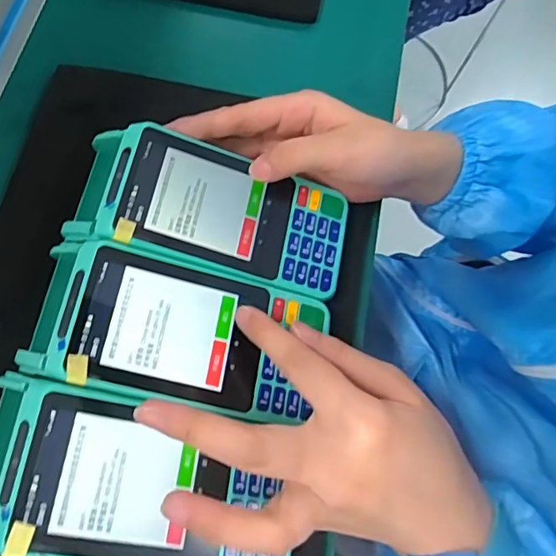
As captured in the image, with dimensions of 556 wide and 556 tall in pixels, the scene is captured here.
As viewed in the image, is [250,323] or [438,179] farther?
[438,179]

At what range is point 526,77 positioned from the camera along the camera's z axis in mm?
1560

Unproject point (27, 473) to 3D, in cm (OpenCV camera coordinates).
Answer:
(-11.8, 9.1, 24.0)

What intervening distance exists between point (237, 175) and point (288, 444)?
0.518 ft

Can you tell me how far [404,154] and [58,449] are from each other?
24.8 centimetres

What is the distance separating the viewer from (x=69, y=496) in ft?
0.811

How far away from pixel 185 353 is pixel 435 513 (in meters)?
0.135

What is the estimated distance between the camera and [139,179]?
11.11 inches

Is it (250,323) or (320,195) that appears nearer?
(250,323)

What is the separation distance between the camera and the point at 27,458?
23.9cm

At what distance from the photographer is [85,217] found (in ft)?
0.950

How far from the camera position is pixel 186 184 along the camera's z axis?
0.294 meters

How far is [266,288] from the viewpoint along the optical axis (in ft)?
0.993

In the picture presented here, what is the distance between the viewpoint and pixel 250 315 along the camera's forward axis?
26.8 cm

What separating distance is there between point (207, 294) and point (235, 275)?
0.020m

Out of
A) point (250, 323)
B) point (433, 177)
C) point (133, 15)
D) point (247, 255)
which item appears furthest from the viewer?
point (133, 15)

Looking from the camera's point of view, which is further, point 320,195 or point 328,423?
point 320,195

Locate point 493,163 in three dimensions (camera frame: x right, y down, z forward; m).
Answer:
(0.136, -0.075, 0.343)

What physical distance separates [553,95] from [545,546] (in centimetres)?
163.5

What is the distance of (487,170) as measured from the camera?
0.344 m

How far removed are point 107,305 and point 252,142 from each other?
5.56 inches

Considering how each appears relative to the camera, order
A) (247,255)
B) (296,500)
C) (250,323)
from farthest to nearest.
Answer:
(247,255), (250,323), (296,500)

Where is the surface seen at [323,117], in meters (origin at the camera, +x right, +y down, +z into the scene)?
(0.026, -0.094, 0.297)
